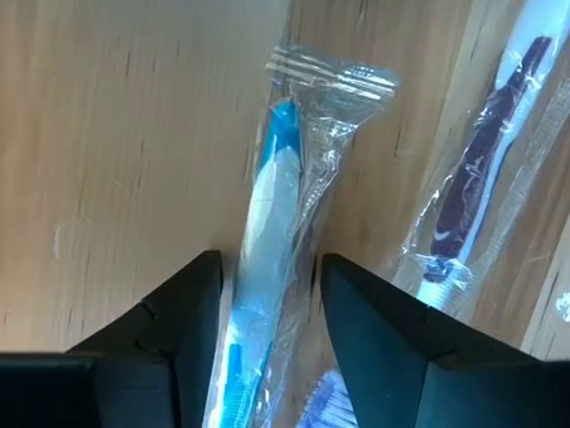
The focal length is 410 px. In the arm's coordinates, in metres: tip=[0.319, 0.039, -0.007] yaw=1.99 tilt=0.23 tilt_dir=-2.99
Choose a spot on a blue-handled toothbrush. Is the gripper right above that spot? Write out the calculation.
Blue-handled toothbrush: at (262, 216)
Where the gripper would land: (272, 278)
Offset right in the picture ≈ -0.005 m
Offset up in the picture ≈ 0.019 m
Picture right, in the arm's axes = (cos(yaw), sin(yaw)) = (cos(1.99), sin(1.99)) = (-0.407, 0.913)
Picture up, in the arm's axes = (-sin(yaw), cos(yaw)) = (-0.913, -0.407)
Move = offset right × picture right + offset up × picture up = -0.005 × (-0.407, 0.913) + 0.019 × (-0.913, -0.407) = (-0.015, -0.012) m
New position = tip + move = (0.319, 0.039) + (-0.015, -0.012) = (0.304, 0.027) m
Length of the move = √((-0.015)² + (-0.012)²) = 0.019 m
Lined up (within 0.02 m)? 0.019 < 0.02, so yes
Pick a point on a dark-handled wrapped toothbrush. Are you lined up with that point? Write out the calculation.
Dark-handled wrapped toothbrush: at (484, 166)
Where the gripper would land: (272, 278)
Offset right in the picture ≈ 0.046 m
Offset up in the picture ≈ 0.030 m
Picture right, in the arm's axes = (cos(yaw), sin(yaw)) = (cos(1.99), sin(1.99)) = (-0.407, 0.913)
Picture up, in the arm's axes = (-sin(yaw), cos(yaw)) = (-0.913, -0.407)
Move = offset right × picture right + offset up × picture up = 0.046 × (-0.407, 0.913) + 0.030 × (-0.913, -0.407) = (-0.046, 0.030) m
New position = tip + move = (0.319, 0.039) + (-0.046, 0.030) = (0.273, 0.069) m
Length of the move = √((-0.046)² + 0.030²) = 0.055 m
Lined up (within 0.02 m)? 0.055 ≥ 0.02, so no
